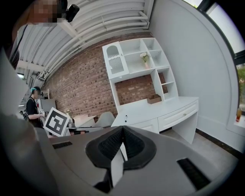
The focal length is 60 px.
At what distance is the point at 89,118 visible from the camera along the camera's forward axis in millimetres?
958

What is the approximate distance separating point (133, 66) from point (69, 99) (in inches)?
69.37

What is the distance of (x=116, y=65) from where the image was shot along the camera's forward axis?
786 mm

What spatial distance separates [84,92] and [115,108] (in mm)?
790

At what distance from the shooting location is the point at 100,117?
1.03 meters

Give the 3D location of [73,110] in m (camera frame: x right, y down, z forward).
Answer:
(-1.308, 0.349, 1.218)

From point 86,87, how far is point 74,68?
28.92 inches

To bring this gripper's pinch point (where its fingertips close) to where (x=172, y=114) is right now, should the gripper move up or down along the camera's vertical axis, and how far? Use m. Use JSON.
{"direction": "down", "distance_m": 0.107}

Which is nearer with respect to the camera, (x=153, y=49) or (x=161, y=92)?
(x=161, y=92)

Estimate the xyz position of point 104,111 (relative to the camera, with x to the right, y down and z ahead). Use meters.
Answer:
(-0.404, 0.310, 1.153)

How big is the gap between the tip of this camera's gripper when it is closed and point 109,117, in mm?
982

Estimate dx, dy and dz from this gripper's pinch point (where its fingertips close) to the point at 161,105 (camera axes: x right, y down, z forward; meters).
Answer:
(0.484, 0.052, 0.539)

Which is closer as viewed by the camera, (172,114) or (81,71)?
(172,114)

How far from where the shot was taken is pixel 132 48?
974 millimetres

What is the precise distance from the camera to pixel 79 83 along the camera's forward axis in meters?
1.18

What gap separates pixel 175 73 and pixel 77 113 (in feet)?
7.88

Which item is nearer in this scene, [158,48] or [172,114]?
[172,114]

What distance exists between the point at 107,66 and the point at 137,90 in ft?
2.24

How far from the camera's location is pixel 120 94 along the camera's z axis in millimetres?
1115

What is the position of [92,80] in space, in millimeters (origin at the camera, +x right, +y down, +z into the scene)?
(-673, -362, 1151)

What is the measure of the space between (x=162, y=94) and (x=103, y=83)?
1082mm

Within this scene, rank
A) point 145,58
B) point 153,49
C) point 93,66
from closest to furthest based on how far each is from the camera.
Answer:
point 145,58
point 153,49
point 93,66

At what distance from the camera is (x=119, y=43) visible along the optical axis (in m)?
0.77

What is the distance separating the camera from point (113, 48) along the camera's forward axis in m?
0.78

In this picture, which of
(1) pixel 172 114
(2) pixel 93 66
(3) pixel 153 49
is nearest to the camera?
(1) pixel 172 114

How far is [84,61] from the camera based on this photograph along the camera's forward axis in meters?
1.16

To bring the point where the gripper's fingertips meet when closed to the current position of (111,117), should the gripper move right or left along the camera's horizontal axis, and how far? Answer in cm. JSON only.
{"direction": "left", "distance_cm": 20.1}
